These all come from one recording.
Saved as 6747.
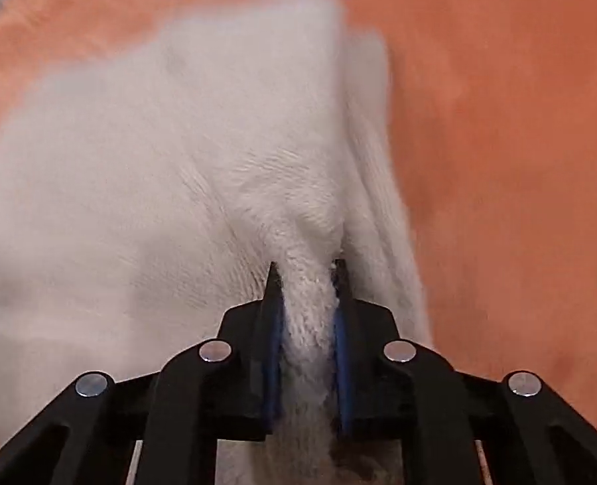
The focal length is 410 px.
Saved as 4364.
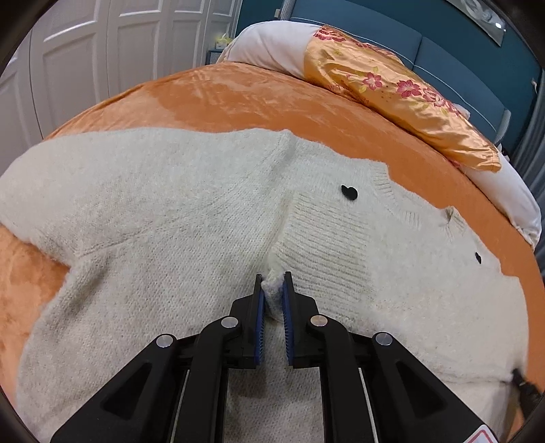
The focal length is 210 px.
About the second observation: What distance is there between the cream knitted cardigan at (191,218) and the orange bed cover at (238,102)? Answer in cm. The cream knitted cardigan at (191,218) and the orange bed cover at (238,102) sit about 27.3 cm from each other.
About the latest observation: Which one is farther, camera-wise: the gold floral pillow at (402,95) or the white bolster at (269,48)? When the gold floral pillow at (402,95) and the white bolster at (269,48) are compared by camera distance, the farther is the white bolster.
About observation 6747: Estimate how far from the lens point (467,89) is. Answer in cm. The range from the camera to point (467,89) is 18.8 cm.
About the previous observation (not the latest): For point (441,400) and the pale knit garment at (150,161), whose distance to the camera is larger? Of point (441,400) and the pale knit garment at (150,161), the more remote from the camera is the pale knit garment at (150,161).
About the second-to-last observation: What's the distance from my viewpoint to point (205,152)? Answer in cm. The camera's distance to point (205,152) comes out to 13.6 cm.
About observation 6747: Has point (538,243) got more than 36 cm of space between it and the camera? nope
